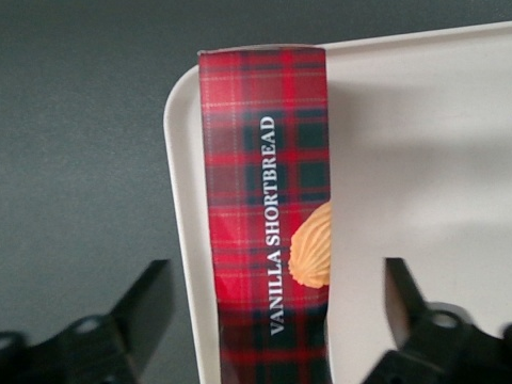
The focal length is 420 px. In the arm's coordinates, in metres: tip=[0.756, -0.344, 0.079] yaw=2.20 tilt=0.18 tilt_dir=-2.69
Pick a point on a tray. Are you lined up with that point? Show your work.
Tray: at (489, 141)
Spot straight below the gripper: (275, 266)
Gap right in the image: about 0.120 m
Gap up in the image: about 0.048 m
Image right, in the arm's axes = (cos(yaw), sin(yaw)) = (cos(2.20), sin(2.20)) = (-0.589, 0.808)
Image up, in the arm's axes = (-sin(yaw), cos(yaw)) = (-0.808, -0.589)
Move = gap right * image right + gap up * image up = 0.120 * (-0.589, 0.808) + 0.048 * (-0.808, -0.589) = (-0.109, 0.069) m
New position = tip + move = (0.756, -0.344) + (-0.109, 0.069) = (0.647, -0.275) m
Length of the move = sqrt((-0.109)^2 + 0.069^2) = 0.129 m
Lined up (within 0.02 m)? 0.129 >= 0.02, so no
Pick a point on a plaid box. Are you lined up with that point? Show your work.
Plaid box: at (264, 93)
Spot straight below the gripper: (275, 266)
Gap right in the image: about -0.002 m
Gap up in the image: about 0.064 m
Image right, in the arm's axes = (cos(yaw), sin(yaw)) = (cos(2.20), sin(2.20)) = (-0.589, 0.808)
Image up, in the arm's axes = (-sin(yaw), cos(yaw)) = (-0.808, -0.589)
Move = gap right * image right + gap up * image up = -0.002 * (-0.589, 0.808) + 0.064 * (-0.808, -0.589) = (-0.051, -0.039) m
New position = tip + move = (0.756, -0.344) + (-0.051, -0.039) = (0.705, -0.383) m
Length of the move = sqrt((-0.051)^2 + (-0.039)^2) = 0.064 m
Lined up (within 0.02 m)? 0.064 >= 0.02, so no
